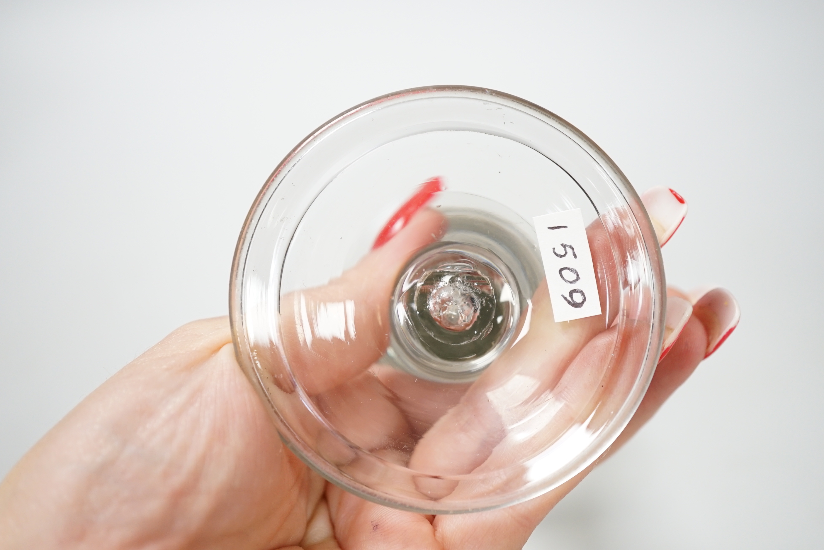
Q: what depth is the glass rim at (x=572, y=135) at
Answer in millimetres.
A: 138mm.
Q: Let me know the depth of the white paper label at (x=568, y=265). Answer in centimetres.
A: 14.2cm.
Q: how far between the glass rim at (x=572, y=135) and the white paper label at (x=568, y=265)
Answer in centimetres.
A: 2.4cm.
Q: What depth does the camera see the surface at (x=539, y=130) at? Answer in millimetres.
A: 140mm.
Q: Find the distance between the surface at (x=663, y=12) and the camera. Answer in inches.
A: 7.8in.
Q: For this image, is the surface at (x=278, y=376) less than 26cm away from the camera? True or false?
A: True.
